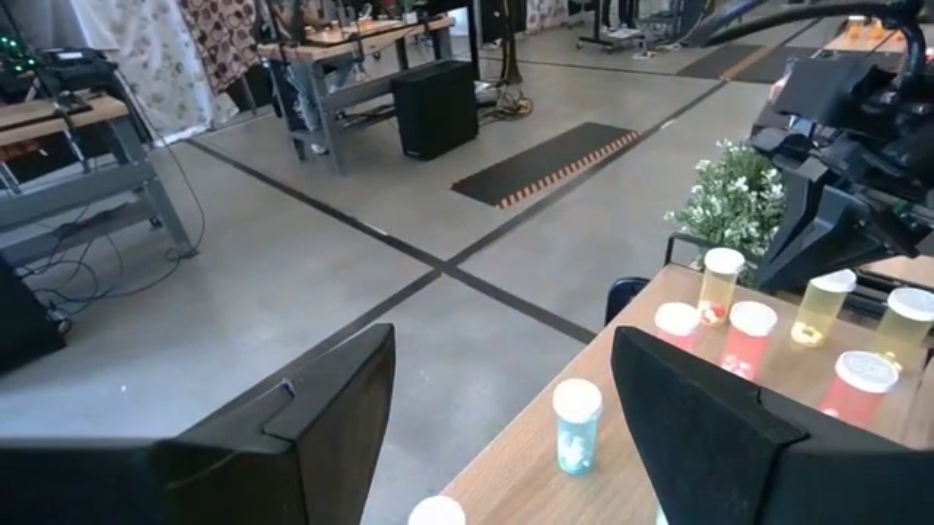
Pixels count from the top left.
To grab the yellow bottle @ (828,286), do I steer left or right?

Right

what's the in-plane offset to the white cap @ (578,400) from the tool tip's line

Right 5.2 cm, down 11.0 cm

Along the approach axis only, how far from the fingertips to the white cap @ (578,400)?

13.3 cm

